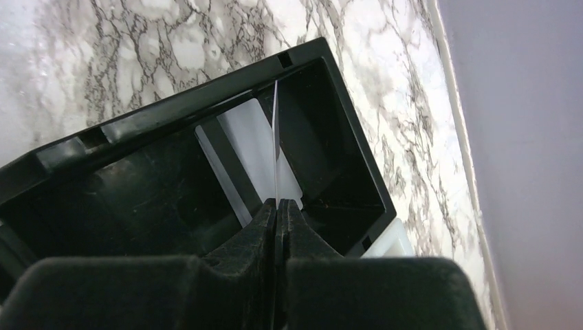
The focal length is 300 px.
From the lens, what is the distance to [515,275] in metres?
0.455

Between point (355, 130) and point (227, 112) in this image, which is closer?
point (355, 130)

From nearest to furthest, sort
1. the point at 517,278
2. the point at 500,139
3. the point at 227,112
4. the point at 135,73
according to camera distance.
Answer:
the point at 135,73 < the point at 227,112 < the point at 500,139 < the point at 517,278

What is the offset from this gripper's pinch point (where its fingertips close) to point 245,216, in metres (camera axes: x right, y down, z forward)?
(-0.027, 0.017, 0.061)

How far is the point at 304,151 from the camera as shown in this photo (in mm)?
213

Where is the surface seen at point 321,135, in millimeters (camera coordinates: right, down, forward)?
(18, -20, 193)

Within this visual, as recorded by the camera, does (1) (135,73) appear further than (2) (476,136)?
No

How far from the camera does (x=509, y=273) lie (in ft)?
1.515

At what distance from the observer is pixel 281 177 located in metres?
0.232

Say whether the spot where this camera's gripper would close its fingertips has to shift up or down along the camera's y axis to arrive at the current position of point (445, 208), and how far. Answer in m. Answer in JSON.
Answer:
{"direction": "down", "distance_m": 0.036}

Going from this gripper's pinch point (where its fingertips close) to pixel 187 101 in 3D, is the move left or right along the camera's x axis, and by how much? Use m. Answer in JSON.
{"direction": "left", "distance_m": 0.035}

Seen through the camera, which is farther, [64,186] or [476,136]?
[476,136]

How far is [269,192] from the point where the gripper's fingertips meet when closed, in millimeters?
77

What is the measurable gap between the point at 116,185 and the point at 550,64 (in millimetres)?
459

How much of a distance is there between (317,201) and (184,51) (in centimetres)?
14.2

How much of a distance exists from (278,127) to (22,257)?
0.506 ft

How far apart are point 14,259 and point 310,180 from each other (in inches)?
6.49

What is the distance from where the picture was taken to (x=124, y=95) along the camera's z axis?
173 millimetres

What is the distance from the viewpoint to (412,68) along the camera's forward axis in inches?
14.12

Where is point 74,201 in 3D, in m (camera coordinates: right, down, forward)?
(-0.114, 0.018, 0.153)

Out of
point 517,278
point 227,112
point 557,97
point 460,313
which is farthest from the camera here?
point 517,278

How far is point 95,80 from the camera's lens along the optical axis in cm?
16.5

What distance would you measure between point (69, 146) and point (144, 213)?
8.8 cm

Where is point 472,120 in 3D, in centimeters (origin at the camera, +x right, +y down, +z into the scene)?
(26.3, -6.8, 43.5)

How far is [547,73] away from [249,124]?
36.9cm

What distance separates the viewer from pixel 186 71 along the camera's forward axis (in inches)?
7.70

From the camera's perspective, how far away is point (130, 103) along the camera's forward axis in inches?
6.89
